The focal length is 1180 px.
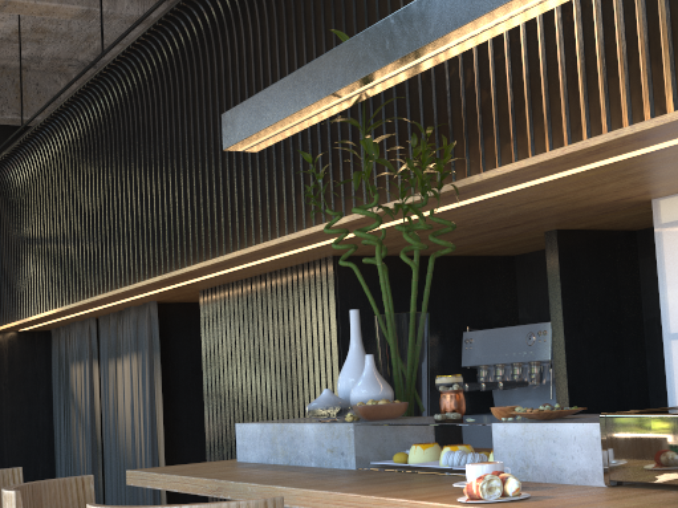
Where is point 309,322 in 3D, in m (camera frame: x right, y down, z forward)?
(-0.16, 0.39, 6.71)

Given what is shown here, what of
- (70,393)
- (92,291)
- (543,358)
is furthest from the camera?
(70,393)

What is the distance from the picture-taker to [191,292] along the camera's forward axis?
837cm

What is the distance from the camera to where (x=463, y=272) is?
22.5 feet

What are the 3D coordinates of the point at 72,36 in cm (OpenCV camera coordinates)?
(-228, -187, 1045)

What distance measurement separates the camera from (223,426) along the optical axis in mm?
7867

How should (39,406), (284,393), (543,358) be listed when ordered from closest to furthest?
(543,358) → (284,393) → (39,406)

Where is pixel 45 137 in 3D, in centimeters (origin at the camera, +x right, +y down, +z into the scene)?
(-233, -93, 970)

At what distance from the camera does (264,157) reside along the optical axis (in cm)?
609

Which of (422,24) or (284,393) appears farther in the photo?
(284,393)

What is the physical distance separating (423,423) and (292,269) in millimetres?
3524

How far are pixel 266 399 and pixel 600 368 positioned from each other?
2.28m

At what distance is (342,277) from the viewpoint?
6479 millimetres

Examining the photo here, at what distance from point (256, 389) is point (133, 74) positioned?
218 cm

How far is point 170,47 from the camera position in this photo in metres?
7.13

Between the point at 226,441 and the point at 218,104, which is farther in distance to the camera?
the point at 226,441

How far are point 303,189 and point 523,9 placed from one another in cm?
254

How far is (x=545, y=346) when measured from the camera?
233 inches

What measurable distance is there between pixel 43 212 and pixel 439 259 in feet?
14.6

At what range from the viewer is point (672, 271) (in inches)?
190

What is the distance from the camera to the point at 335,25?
5.32 m

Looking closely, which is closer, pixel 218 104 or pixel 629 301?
pixel 629 301

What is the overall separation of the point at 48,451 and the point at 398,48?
9000 millimetres
